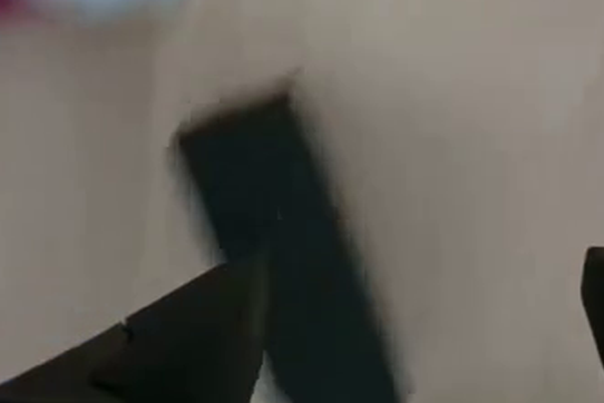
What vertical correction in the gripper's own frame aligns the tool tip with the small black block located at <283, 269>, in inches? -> down by 1.5 inches
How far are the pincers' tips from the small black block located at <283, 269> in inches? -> approx. 3.4 inches
